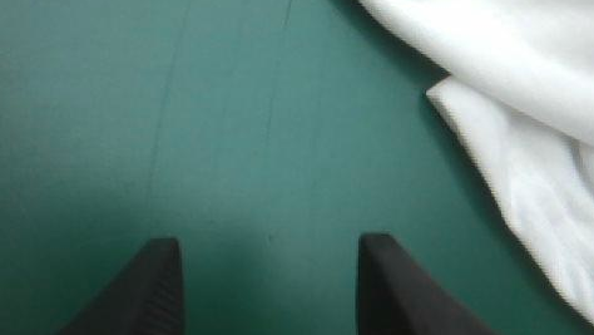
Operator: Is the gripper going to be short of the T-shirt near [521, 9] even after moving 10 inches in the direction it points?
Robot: no
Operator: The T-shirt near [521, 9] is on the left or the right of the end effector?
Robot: right
